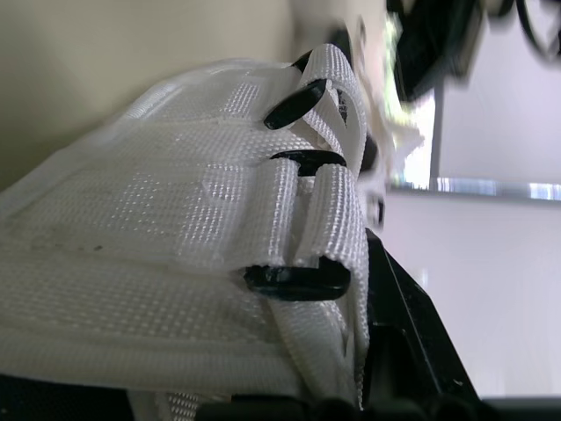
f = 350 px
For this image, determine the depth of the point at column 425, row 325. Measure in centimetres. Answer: 6.0 centimetres
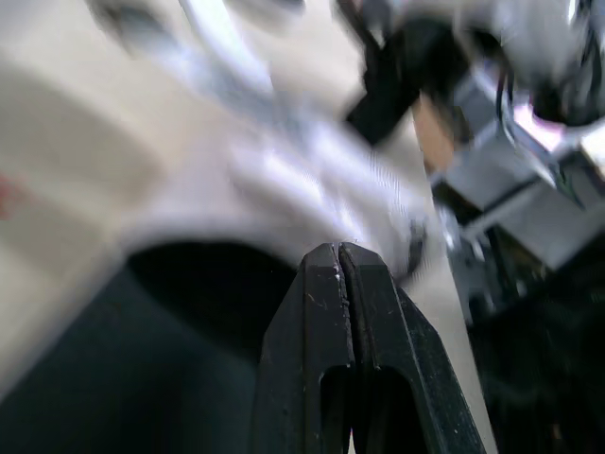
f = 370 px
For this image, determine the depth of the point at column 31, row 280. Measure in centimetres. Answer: 10.7 centimetres
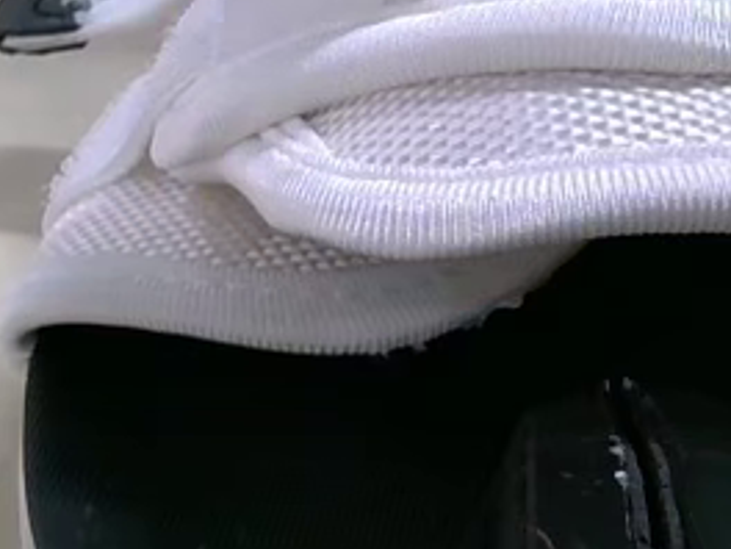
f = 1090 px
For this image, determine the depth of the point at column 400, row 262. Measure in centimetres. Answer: 9.3 centimetres
